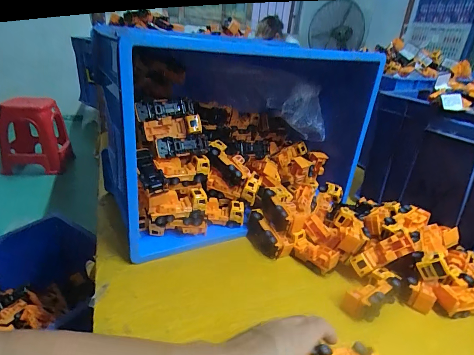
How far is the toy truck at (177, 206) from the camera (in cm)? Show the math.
Edges: (148, 208), (206, 204)
Real span ≈ 10.1 cm
Span in the image = √((206 − 148)² + (208 − 204)²) = 58 px
Focal length ≈ 310 px
Depth = focal length × real span ÷ span in the image = 310 × 10.1 ÷ 58 = 54.0 cm
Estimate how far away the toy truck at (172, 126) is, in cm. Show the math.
Edges: (143, 131), (201, 124)
Real span ≈ 10.4 cm
Span in the image = √((201 − 143)² + (131 − 124)²) = 58 px
Depth = focal length × real span ÷ span in the image = 310 × 10.4 ÷ 58 = 55.6 cm
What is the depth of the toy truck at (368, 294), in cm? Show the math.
Edges: (347, 314), (398, 276)
Real span ≈ 9.9 cm
Span in the image = √((398 − 347)² + (314 − 276)²) = 64 px
Depth = focal length × real span ÷ span in the image = 310 × 9.9 ÷ 64 = 48.0 cm
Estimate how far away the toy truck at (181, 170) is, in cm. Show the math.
Edges: (155, 166), (210, 166)
Real span ≈ 10.2 cm
Span in the image = 210 − 155 = 55 px
Depth = focal length × real span ÷ span in the image = 310 × 10.2 ÷ 55 = 57.5 cm
